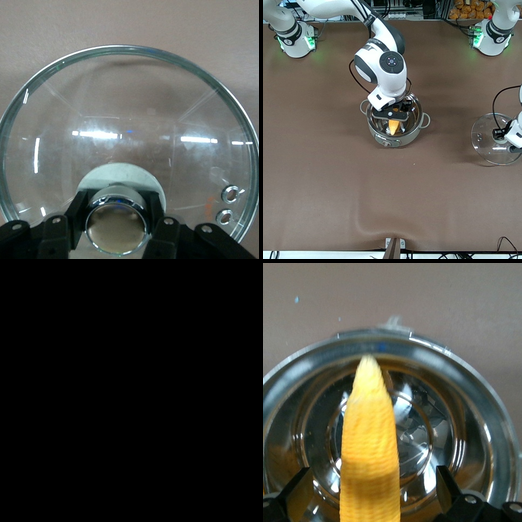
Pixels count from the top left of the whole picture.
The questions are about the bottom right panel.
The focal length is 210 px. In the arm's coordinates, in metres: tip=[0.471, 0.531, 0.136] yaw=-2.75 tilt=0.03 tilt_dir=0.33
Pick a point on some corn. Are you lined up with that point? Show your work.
Corn: pixel (368, 441)
Spot straight below the gripper: (377, 459)
Error right in the picture ≈ -0.007 m
Error up in the picture ≈ 0.016 m
Picture right, in the arm's axes = (cos(yaw), sin(yaw)) = (cos(-2.75), sin(-2.75)) = (-0.924, -0.382)
Picture up, in the arm's axes = (-sin(yaw), cos(yaw)) = (0.382, -0.924)
Move = error right × picture right + error up × picture up = -0.007 × (-0.924, -0.382) + 0.016 × (0.382, -0.924) = (0.013, -0.012) m
Goal = tip + move = (0.471, 0.531) + (0.013, -0.012) = (0.484, 0.519) m
Length of the move = √(0.013² + (-0.012)²) = 0.018 m
Lined up (within 0.02 m)? 0.018 < 0.02, so yes
